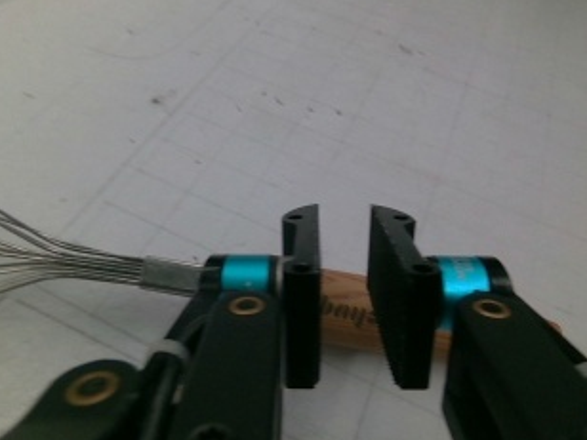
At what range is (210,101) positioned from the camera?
203 mm

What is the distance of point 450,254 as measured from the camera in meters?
0.17

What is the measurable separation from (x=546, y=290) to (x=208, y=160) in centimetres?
15.0

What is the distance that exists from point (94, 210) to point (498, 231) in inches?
6.58

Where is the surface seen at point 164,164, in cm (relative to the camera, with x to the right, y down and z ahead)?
(-5.5, -2.4, 17.9)

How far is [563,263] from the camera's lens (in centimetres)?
17.1

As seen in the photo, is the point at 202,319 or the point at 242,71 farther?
the point at 242,71

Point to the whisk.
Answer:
[349, 322]

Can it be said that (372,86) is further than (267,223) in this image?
Yes

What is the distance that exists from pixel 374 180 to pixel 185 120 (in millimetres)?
92

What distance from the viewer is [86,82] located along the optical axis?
202 millimetres

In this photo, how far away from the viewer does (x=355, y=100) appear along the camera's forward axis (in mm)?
215

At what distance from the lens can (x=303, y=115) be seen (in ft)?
0.67

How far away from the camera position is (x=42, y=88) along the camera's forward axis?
19.7 centimetres

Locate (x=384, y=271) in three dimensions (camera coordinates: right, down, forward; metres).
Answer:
(0.020, 0.011, 0.091)

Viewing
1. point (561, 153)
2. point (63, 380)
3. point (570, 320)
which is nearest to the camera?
point (63, 380)

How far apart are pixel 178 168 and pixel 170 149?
0.01 meters

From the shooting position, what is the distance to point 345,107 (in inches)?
8.31
